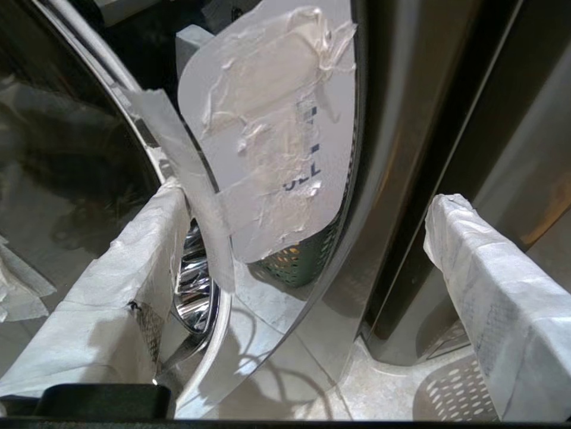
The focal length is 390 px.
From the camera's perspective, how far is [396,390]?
60.7cm

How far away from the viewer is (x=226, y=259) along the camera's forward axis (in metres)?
0.136

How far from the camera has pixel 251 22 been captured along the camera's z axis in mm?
84

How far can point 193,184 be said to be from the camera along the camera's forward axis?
107 mm

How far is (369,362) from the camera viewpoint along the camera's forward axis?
25.02 inches

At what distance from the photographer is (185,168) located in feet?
0.331

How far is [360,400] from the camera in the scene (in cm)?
60.3

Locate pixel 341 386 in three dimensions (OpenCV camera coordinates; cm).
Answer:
(8.7, 27.4, 61.9)

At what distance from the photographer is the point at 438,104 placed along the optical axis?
0.487ft

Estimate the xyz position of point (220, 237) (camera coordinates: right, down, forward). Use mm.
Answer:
(-21, 7, 125)

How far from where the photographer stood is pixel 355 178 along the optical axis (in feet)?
0.520
